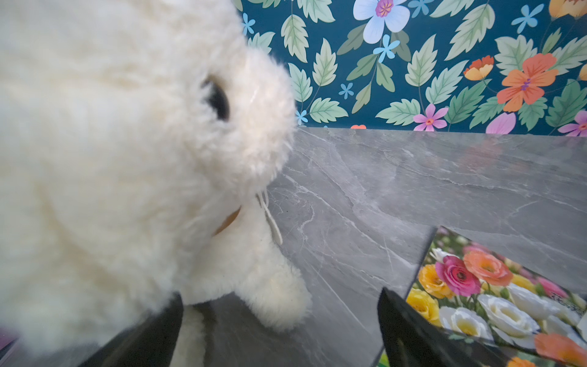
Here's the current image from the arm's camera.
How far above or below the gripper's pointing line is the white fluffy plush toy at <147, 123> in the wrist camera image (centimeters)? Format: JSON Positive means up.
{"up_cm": 7.6}

